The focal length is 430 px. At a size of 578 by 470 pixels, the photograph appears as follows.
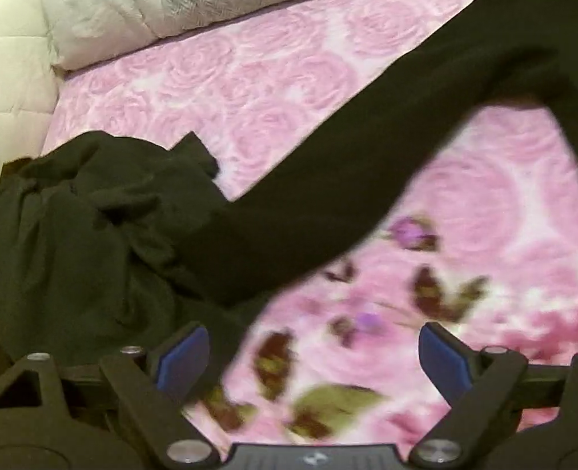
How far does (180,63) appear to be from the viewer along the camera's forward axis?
2.111 feet

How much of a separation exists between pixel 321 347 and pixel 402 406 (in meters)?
0.091

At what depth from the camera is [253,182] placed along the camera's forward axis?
1.607 feet

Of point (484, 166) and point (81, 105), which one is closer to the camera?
point (484, 166)

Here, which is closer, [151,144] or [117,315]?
[117,315]

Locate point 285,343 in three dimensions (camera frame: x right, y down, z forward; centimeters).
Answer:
(-0.4, 10.1, 38.5)

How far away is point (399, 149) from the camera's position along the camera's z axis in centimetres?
41.3

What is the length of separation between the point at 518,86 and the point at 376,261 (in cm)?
26.0

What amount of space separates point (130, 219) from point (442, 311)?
32.3 cm

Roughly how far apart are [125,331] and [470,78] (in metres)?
0.443

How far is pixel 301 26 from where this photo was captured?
59.8cm

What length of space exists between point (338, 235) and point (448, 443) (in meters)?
0.342

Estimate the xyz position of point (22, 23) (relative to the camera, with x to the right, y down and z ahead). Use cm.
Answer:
(-52.7, -40.4, 62.3)

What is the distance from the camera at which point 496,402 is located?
0.235 ft

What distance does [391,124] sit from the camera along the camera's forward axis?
0.420m

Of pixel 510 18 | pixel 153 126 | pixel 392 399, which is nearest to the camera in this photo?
pixel 392 399

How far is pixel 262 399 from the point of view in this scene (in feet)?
1.207

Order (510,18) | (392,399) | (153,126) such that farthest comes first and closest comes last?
(153,126) → (510,18) → (392,399)

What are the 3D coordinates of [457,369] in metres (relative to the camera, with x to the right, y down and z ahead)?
(0.043, 0.035, 0.099)

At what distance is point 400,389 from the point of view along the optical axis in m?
0.339

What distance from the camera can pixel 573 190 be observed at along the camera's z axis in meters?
0.355

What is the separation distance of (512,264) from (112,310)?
384mm
